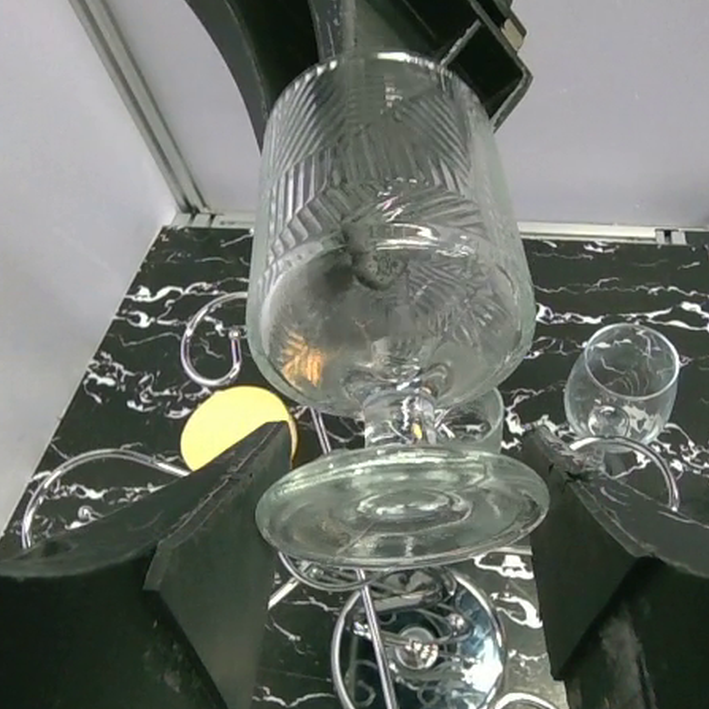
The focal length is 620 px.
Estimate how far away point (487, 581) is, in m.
0.06
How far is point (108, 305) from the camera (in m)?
0.75
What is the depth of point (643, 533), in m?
0.08
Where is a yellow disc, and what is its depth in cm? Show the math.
Position in the image: (235, 411)
Edges: (181, 433), (291, 416)
Apparent size = sqrt((291 - 181)^2 + (433 - 416)^2) = 111 px
Actual size: about 11.0 cm
Depth = focal length * actual size / apparent size = 620 * 11.0 / 111 = 61.4 cm
